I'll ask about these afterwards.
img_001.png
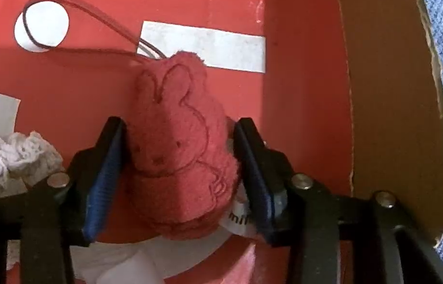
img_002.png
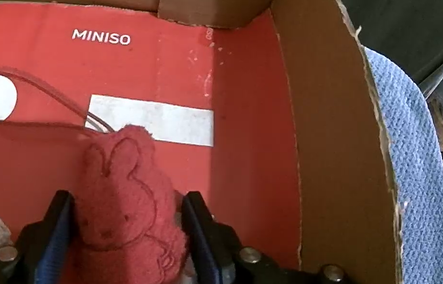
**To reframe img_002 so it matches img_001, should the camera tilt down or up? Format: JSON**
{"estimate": "down"}

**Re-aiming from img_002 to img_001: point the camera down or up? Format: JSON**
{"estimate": "down"}

